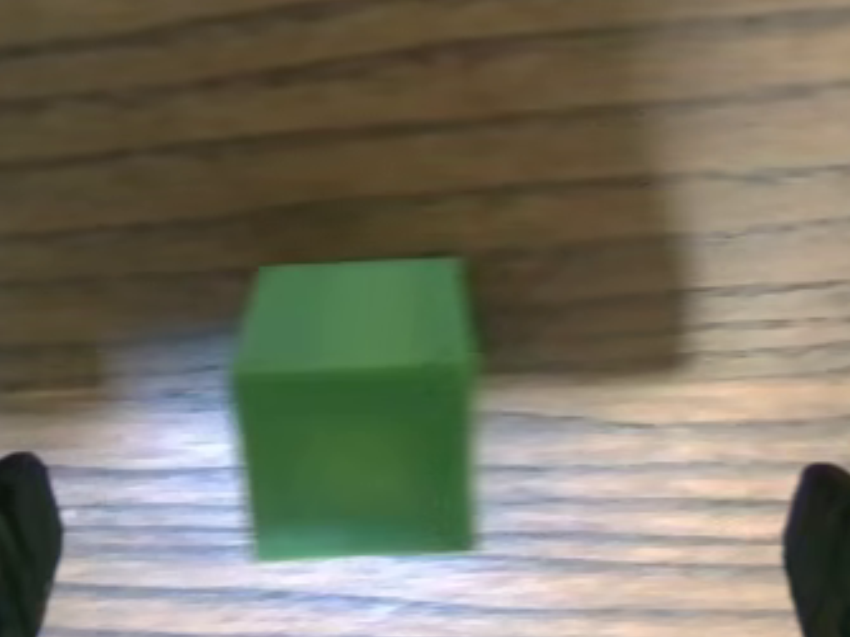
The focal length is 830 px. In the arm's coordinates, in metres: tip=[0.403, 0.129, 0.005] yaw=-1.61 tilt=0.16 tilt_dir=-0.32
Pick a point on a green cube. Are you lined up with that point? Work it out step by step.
Green cube: pixel (351, 407)
Where the gripper would land: (419, 505)
Error right in the image: about -0.008 m
Error up in the image: about 0.017 m
Image right, in the arm's axes = (cos(yaw), sin(yaw)) = (cos(-1.61), sin(-1.61)) = (-0.039, -0.999)
Image up, in the arm's axes = (-sin(yaw), cos(yaw)) = (0.999, -0.039)
Move = error right * image right + error up * image up = -0.008 * (-0.039, -0.999) + 0.017 * (0.999, -0.039) = (0.017, 0.007) m
Target = tip + move = (0.403, 0.129) + (0.017, 0.007) = (0.420, 0.136) m
Distance to move = sqrt(0.017^2 + 0.007^2) = 0.018 m
Lined up (within 0.02 m)? 0.018 < 0.02, so yes
